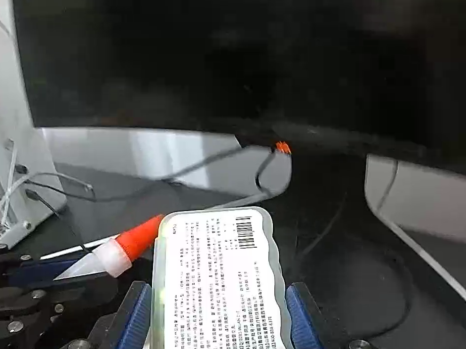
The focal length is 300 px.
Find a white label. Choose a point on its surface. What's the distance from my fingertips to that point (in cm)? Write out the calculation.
Where the fingertips would meet: pixel (221, 298), depth ≈ 12.9 cm
White label: pixel (222, 317), depth ≈ 10.5 cm
Forward = object depth - fingertip depth = 10.5 - 12.9 = -2.4 cm
Right of the fingertips ≈ 0.0 cm
Down from the fingertips ≈ 0.0 cm
Total distance = sqrt(forward^2 + right^2 + down^2) = sqrt((-2.4)^2 + 0.0^2 + 0.0^2) = 2.4 cm
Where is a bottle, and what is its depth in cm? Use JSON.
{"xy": [112, 256], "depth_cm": 16.7}
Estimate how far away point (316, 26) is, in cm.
13.0
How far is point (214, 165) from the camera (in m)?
0.639
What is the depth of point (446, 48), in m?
0.100
